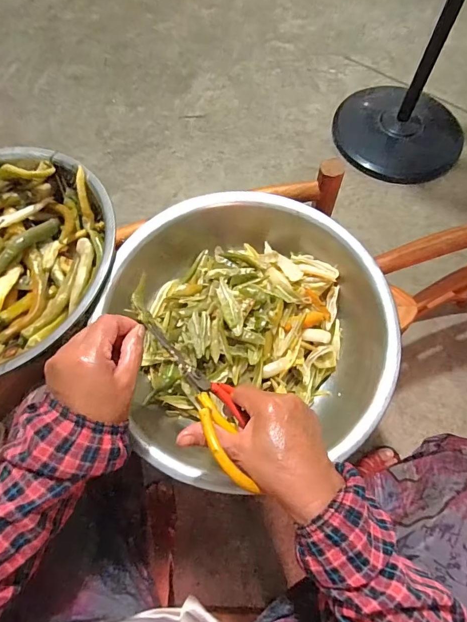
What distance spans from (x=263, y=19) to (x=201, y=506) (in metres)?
1.696

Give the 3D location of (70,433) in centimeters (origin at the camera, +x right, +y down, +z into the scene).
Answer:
(-12.7, 9.6, 30.8)

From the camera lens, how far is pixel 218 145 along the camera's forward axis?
1.247m

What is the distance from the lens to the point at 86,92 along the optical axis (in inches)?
53.15

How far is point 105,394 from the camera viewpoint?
0.324 m

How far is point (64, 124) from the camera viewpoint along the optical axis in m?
1.281

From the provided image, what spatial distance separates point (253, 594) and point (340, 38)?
1.762m

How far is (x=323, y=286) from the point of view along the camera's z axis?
523 mm

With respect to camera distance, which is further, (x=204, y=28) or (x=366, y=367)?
(x=204, y=28)

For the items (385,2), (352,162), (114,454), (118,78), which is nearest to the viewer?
(114,454)

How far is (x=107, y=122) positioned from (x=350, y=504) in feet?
4.385

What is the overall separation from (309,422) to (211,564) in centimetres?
58.2

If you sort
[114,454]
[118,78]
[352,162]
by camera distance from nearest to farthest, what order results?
[114,454], [352,162], [118,78]

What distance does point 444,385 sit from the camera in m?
0.913

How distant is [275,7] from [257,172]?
2.809ft

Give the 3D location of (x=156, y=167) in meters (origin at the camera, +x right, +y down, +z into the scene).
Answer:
(-0.234, -0.436, 1.201)

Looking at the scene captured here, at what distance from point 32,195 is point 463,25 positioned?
1808 millimetres

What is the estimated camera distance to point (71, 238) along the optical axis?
55.9 centimetres

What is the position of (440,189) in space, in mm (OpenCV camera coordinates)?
(613, -359, 1164)

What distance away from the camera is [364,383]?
472 millimetres

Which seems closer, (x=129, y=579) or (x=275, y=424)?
(x=275, y=424)

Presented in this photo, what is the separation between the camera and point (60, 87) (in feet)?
4.487

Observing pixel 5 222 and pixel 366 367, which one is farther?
pixel 5 222
